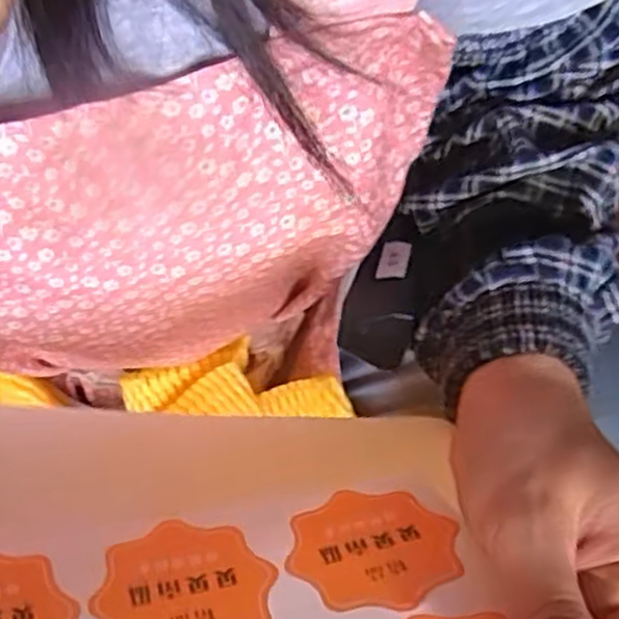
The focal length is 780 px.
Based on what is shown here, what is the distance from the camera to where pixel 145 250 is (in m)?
0.253

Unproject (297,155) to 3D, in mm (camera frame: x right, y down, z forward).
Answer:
(-4, -47, 250)

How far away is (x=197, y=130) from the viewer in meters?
0.227

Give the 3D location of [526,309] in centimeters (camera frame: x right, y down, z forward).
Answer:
(7.6, 0.1, 28.2)

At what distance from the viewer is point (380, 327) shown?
0.319 meters

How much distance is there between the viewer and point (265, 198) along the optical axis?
0.256 metres

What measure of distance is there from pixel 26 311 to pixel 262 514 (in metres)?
0.122

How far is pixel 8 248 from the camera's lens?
24.3cm

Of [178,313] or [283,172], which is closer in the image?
[283,172]

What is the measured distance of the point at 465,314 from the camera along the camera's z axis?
0.299 meters

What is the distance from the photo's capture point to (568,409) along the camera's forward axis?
0.845 ft

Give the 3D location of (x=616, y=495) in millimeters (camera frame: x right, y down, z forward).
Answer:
(91, 56, 232)

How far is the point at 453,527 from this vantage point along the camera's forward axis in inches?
10.83

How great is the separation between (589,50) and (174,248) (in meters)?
0.184

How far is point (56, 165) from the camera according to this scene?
222 mm

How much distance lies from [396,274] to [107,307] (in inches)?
4.77

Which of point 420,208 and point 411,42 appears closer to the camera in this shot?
point 411,42

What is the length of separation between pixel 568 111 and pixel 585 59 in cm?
2.0

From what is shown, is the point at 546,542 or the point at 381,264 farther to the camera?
the point at 381,264

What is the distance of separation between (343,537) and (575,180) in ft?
0.537

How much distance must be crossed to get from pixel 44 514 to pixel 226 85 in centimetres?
17.1

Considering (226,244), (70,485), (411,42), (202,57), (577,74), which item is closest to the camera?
(202,57)

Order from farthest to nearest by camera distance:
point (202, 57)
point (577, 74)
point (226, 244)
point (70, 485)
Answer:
point (577, 74) > point (70, 485) > point (226, 244) > point (202, 57)
